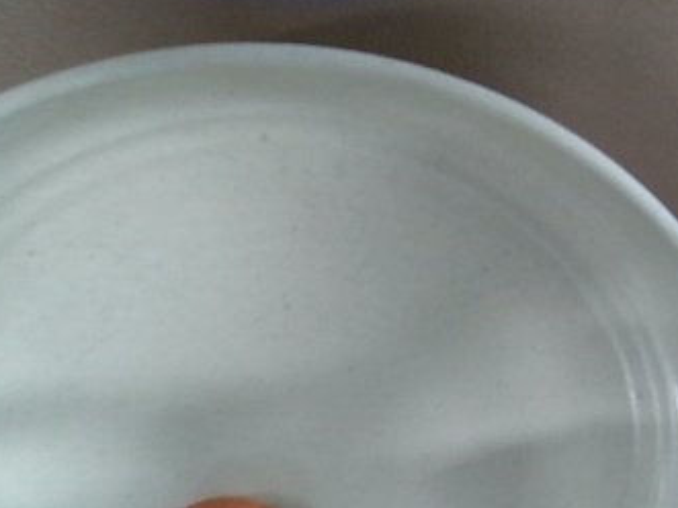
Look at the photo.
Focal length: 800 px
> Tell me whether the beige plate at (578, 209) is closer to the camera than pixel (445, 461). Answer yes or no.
yes
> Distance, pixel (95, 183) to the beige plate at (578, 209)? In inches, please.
around 3.4 inches
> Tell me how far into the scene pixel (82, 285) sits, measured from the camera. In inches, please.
around 6.2 inches
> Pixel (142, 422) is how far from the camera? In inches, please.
around 6.6 inches
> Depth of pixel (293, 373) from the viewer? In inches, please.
around 6.5 inches
